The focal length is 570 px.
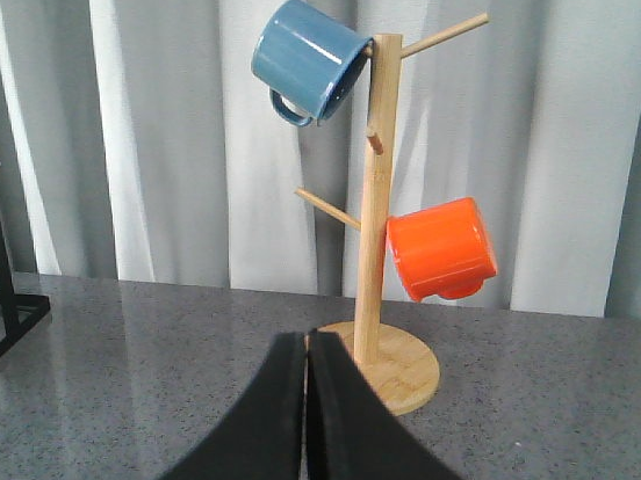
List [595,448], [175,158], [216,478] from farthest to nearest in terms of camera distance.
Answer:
[175,158], [595,448], [216,478]

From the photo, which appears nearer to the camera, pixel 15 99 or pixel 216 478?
pixel 216 478

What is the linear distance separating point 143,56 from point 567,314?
1.718 ft

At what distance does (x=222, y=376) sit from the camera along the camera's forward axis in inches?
20.09

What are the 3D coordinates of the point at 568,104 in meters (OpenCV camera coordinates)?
(0.229, -0.125, 0.538)

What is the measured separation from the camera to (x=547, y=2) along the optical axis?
1.706 feet

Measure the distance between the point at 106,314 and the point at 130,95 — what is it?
0.232 meters

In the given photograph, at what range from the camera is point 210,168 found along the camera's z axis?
0.641 m

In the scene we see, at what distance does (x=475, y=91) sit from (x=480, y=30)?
0.177ft

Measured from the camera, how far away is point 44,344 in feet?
1.800

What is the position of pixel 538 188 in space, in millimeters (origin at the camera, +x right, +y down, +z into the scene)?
(216, -51, 579)

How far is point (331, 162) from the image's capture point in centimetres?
62.6

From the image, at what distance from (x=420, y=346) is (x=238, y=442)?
485 millimetres

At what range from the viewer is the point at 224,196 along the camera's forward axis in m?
0.651

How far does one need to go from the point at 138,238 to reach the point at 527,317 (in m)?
0.441

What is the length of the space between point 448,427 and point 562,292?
0.240 m

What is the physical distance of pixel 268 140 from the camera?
59.8cm

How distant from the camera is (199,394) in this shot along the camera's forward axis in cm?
48.5

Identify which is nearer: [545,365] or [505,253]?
[545,365]

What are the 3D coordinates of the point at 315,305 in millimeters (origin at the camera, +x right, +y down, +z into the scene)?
(-6, 73, 632)

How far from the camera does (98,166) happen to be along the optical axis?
2.180 ft

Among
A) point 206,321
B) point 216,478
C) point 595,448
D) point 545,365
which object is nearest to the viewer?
point 216,478

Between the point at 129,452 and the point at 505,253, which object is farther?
the point at 505,253
